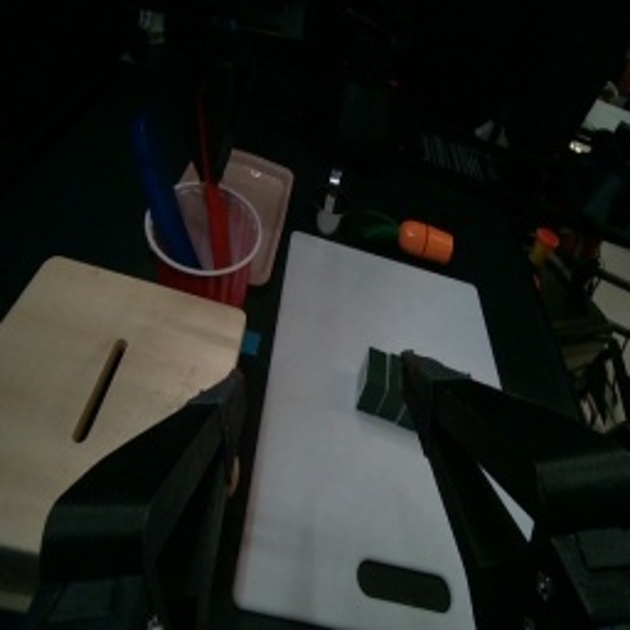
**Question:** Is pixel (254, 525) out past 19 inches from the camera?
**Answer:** No

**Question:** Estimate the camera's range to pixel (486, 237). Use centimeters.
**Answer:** Approximately 62.4 centimeters

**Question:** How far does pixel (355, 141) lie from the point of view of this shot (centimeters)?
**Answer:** Approximately 63.9 centimeters

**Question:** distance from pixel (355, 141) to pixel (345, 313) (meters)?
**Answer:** Approximately 0.282 meters

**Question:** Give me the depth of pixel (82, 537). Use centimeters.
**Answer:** Approximately 6.8 centimeters

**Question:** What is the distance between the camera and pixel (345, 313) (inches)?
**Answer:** Approximately 18.1 inches

